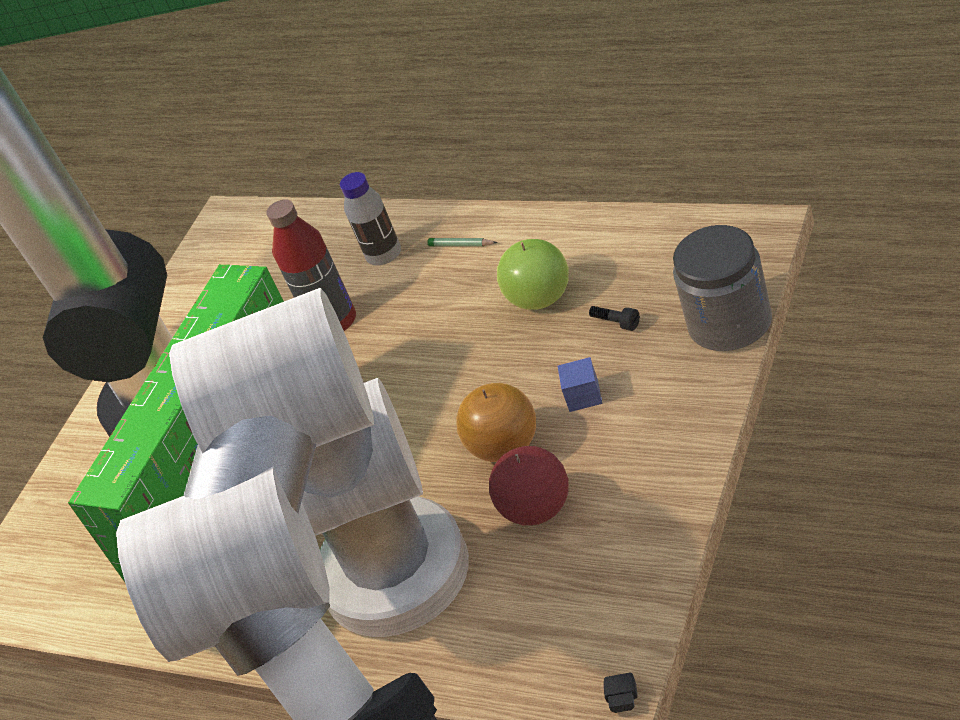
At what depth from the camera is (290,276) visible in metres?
1.722

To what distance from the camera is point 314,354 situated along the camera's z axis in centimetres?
114.1

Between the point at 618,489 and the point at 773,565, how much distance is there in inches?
40.34

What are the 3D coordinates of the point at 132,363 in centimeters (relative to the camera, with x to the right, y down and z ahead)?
(-35.4, 0.4, 164.3)

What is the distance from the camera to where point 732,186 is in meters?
3.108

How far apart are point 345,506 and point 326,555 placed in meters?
0.162

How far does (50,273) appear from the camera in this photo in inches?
62.28

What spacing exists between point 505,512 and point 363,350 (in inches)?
13.45

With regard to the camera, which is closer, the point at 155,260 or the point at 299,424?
the point at 299,424

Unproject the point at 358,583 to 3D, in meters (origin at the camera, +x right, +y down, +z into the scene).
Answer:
(-0.111, 0.203, 1.466)

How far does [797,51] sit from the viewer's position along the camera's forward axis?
10.982 feet

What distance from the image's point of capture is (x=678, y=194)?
313.5cm

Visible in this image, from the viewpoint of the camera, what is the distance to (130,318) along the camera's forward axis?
159.9 cm

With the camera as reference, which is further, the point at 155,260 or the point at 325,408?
the point at 155,260

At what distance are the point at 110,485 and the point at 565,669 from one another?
1.396 ft

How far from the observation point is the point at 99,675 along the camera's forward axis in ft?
8.825

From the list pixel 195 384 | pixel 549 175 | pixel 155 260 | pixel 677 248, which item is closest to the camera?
pixel 195 384

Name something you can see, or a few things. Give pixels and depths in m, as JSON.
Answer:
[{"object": "bolt", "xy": [622, 318], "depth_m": 1.643}]
